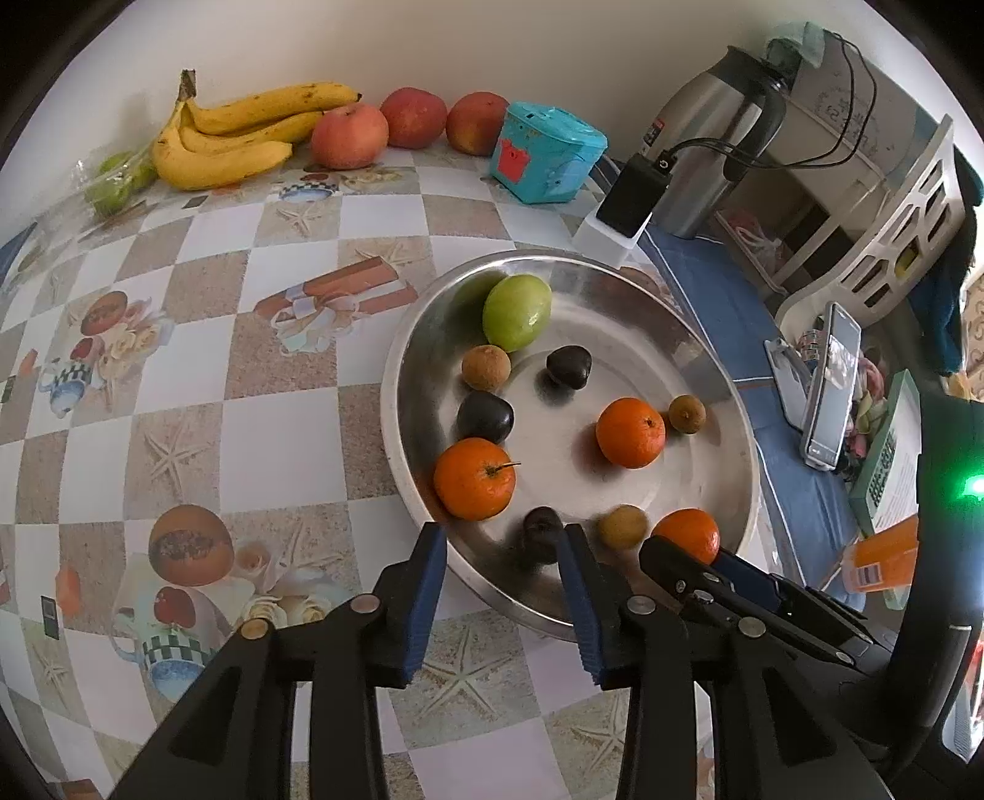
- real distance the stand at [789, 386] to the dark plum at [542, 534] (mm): 346
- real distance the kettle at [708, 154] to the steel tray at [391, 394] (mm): 432
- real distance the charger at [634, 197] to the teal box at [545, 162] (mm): 83
